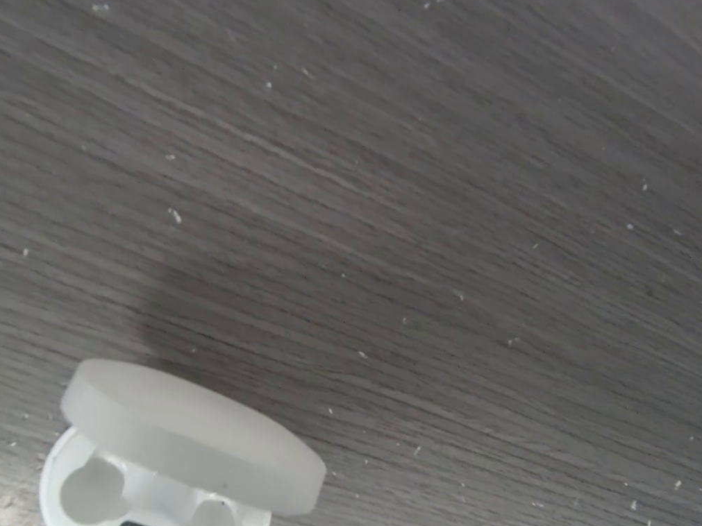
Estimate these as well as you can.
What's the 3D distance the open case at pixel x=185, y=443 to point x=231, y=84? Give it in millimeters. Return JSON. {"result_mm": 95}
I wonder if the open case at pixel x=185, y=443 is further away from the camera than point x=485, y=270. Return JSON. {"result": false}
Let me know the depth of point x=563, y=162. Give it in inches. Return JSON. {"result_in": 6.9}
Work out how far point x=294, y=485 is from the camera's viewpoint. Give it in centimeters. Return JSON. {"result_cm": 9.6}
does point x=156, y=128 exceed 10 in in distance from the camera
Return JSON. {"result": false}
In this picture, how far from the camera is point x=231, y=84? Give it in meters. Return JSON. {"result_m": 0.135}
